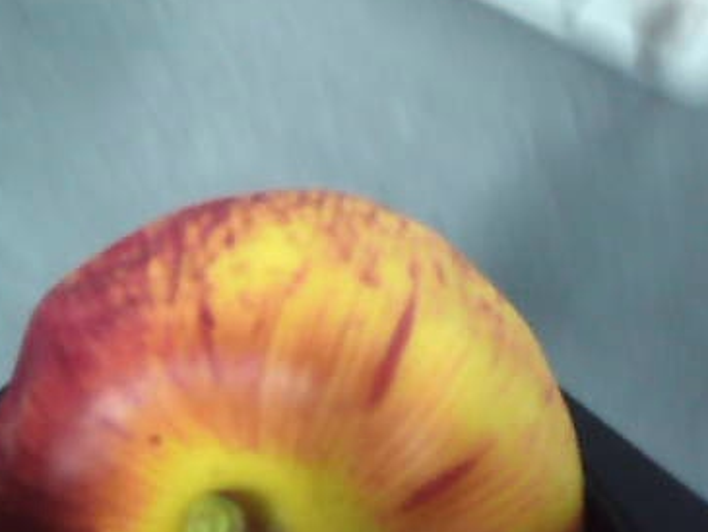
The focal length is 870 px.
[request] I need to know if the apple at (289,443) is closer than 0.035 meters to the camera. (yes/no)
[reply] no
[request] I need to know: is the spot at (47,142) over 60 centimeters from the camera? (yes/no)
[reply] no
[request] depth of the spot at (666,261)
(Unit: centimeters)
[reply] 38.3 centimeters
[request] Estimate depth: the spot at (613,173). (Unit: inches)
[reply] 15.4 inches
